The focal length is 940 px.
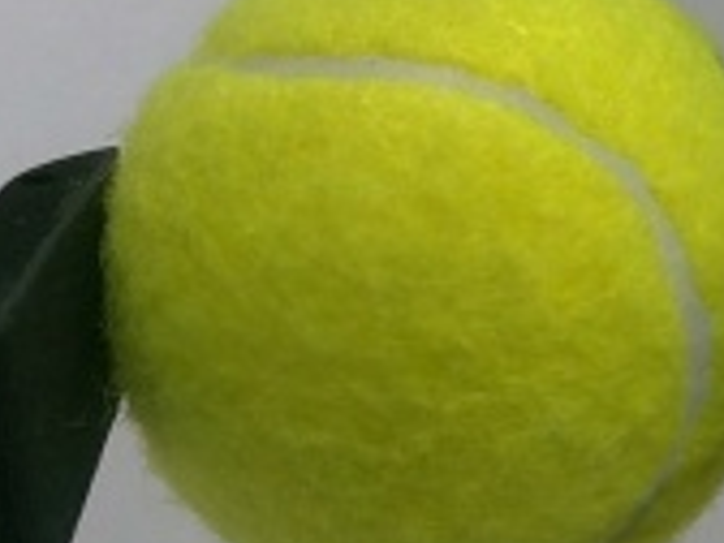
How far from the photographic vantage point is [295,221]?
80mm

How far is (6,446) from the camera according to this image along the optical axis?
0.078 m

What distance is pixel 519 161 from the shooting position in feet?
0.250

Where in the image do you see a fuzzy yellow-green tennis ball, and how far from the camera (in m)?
(450, 269), 0.077 m

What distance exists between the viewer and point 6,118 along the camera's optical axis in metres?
0.283

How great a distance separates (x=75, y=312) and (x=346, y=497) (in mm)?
32

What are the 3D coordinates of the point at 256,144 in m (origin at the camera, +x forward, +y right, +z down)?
(0.082, -0.009, -0.011)

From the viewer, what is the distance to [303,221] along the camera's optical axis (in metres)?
0.079

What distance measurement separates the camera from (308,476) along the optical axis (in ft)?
0.281

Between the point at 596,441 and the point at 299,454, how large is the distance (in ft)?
0.087

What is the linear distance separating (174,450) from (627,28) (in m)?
0.059

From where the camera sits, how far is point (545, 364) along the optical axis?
0.078m

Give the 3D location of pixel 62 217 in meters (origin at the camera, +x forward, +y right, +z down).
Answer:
(0.092, -0.029, -0.005)

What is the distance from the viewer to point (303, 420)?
0.275ft

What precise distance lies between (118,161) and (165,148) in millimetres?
14
